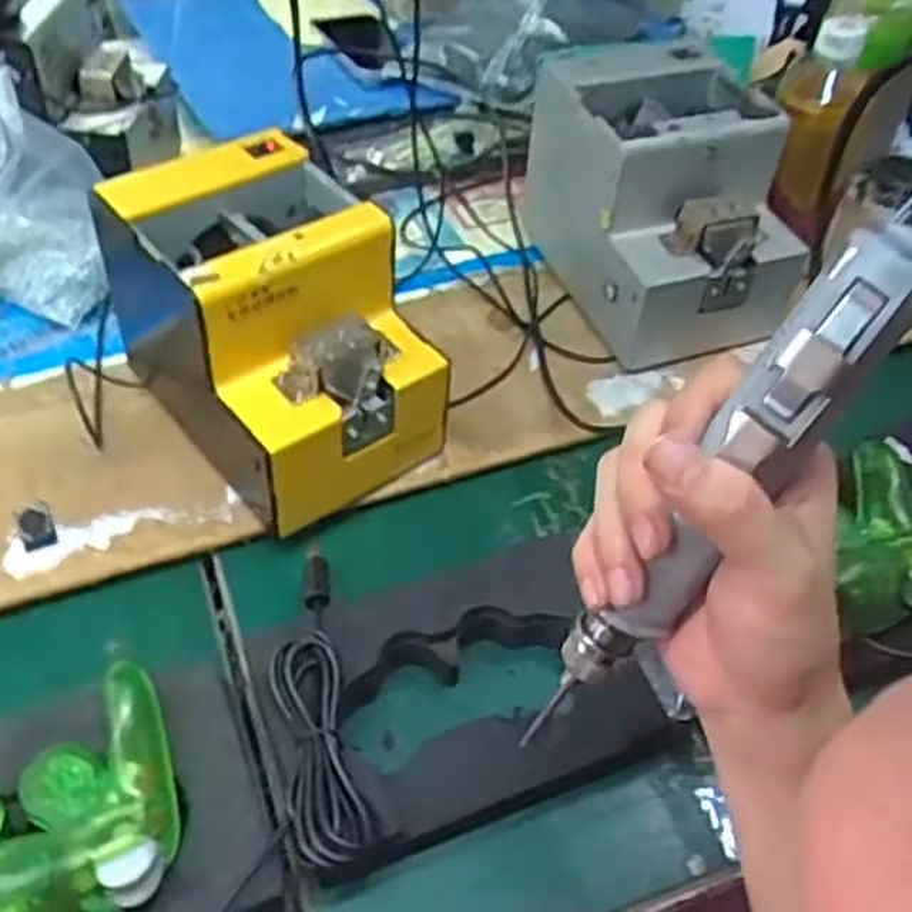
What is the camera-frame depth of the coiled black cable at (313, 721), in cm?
44.9
